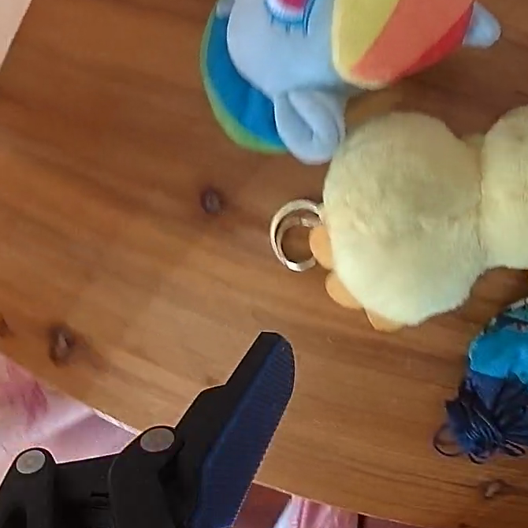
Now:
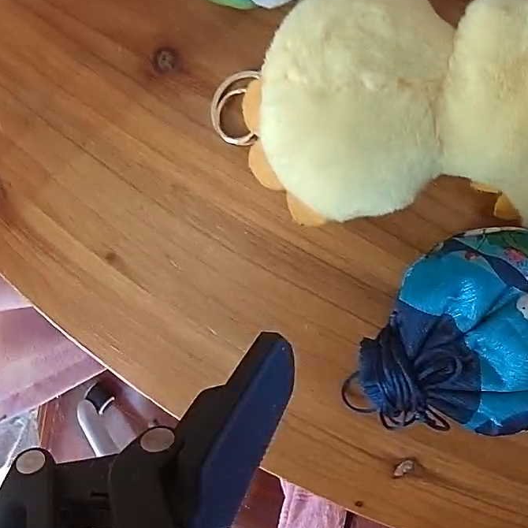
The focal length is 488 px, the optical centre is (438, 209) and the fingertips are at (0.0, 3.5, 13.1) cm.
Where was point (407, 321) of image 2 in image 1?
[482, 385]
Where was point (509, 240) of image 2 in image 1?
out of view
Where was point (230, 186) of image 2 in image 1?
[306, 305]
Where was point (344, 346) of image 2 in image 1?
[429, 408]
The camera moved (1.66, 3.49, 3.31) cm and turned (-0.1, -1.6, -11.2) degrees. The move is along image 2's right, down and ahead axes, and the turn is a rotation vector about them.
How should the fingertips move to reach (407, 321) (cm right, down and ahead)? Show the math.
Same point in image 1: (482, 385)
Lens distortion: too large to triangulate
Depth by eye ~ 13.7 cm
Right of the camera = (x - centre x) * depth / focal length = (407 - 438) * 13.7 / 488 = -0.9 cm
Down from the camera = (y - centre y) * depth / focal length = (321 - 209) * 13.7 / 488 = 3.1 cm
Offset = (right, down, depth) - fingertips = (-0.9, 3.1, 13.7) - (0.0, 3.5, 13.1) = (-0.9, -0.4, 0.6) cm
Between the fingers? maybe
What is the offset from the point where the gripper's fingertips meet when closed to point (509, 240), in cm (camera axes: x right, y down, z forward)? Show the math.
Same point in image 1: out of view, so can't triangulate
Depth by eye ~ 14.2 cm
Right of the camera = (x - centre x) * depth / focal length = (509 - 438) * 14.2 / 488 = 2.1 cm
Down from the camera = (y - centre y) * depth / focal length = (240 - 209) * 14.2 / 488 = 0.9 cm
Offset = (right, down, depth) - fingertips = (2.1, 0.9, 14.2) - (0.0, 3.5, 13.1) = (2.1, -2.6, 1.1) cm
Between the fingers? no
